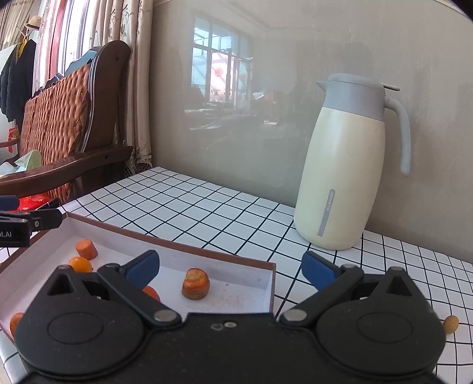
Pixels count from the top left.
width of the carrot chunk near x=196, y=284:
3.0 centimetres
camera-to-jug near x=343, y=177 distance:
28.0 centimetres
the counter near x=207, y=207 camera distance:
43.8 centimetres
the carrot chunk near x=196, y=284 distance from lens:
23.0 centimetres
